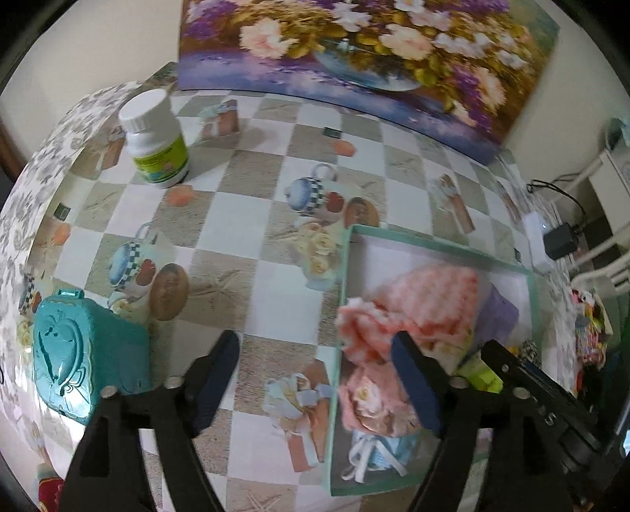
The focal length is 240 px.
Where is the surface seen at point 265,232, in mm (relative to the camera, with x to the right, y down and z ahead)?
(-46, -36, 224)

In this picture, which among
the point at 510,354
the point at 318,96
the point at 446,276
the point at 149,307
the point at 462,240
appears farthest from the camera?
the point at 318,96

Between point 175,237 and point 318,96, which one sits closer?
point 175,237

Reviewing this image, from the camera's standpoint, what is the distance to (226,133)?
0.261 meters

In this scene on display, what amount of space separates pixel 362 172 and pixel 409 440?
0.948ft

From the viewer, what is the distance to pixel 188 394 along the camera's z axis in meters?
0.064

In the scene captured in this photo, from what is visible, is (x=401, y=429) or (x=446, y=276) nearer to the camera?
(x=401, y=429)

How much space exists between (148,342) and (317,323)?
0.151 m

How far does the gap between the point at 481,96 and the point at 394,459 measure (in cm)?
50.3

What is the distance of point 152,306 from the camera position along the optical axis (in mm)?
181

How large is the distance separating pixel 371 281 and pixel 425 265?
0.069 m

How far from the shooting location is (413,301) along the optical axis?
7.62 inches

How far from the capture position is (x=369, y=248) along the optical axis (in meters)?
0.230

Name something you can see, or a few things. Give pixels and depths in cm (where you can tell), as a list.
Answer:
- pink-and-white fluffy cloth (398, 315): 18.3 cm
- bare desk (252, 244): 21.8 cm
- green-rimmed box (346, 285)

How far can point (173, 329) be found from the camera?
179 millimetres

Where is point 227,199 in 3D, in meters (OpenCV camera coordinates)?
(-0.088, -0.073, 0.229)

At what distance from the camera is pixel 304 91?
303 mm

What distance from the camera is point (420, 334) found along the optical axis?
16.9 cm
